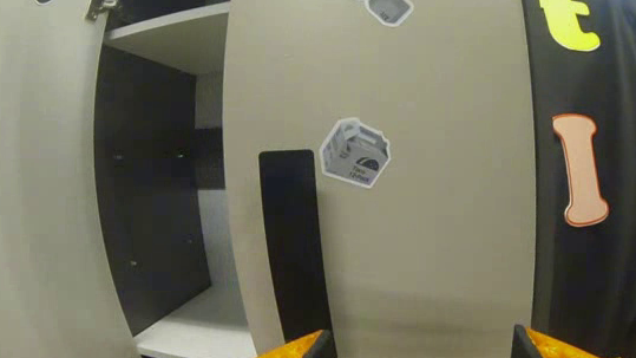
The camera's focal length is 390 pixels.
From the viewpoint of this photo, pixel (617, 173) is 29.5 inches away.
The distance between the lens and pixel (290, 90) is 11.7 inches.
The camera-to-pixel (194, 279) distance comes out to 22.1 inches.
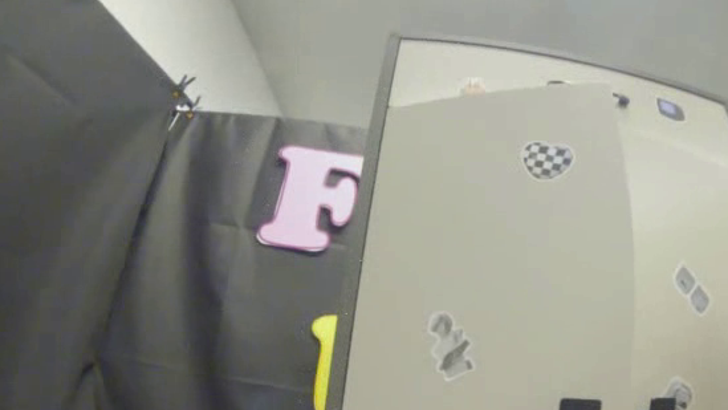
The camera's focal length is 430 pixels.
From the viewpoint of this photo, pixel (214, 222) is 41.8 inches away.
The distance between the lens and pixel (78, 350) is 29.1 inches.
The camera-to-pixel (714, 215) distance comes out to 17.9 inches.
